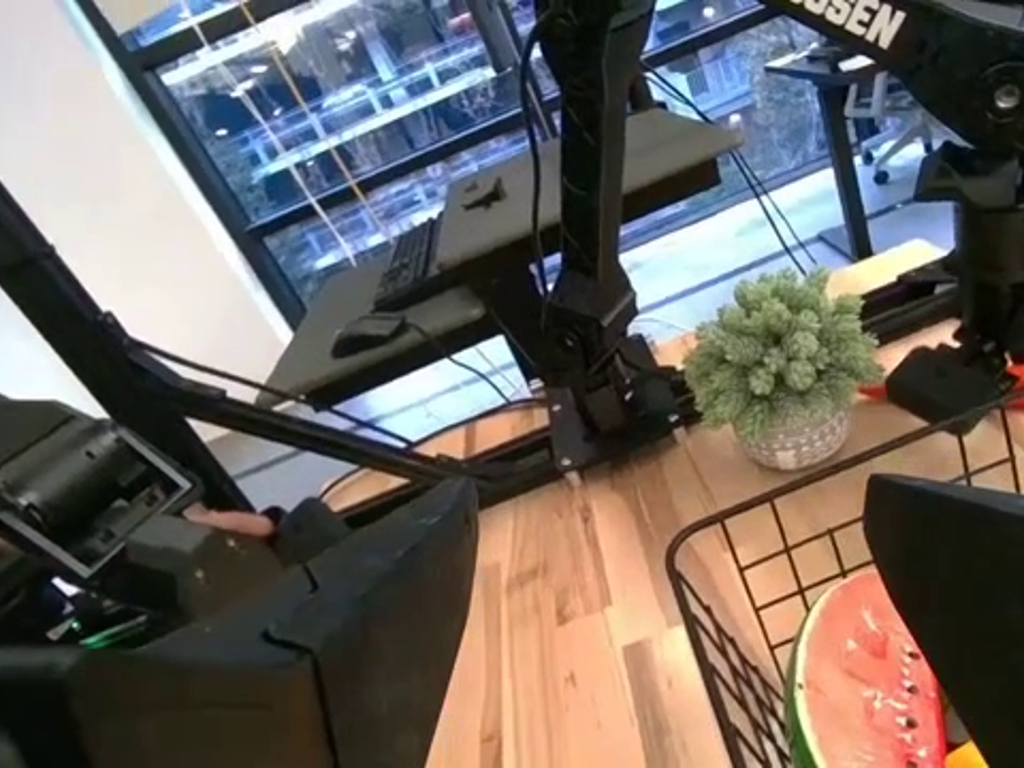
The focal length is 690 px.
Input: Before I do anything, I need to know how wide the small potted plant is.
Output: About 0.120 m
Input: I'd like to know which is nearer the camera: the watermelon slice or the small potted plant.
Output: The watermelon slice
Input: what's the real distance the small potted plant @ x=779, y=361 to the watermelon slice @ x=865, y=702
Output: About 0.239 m
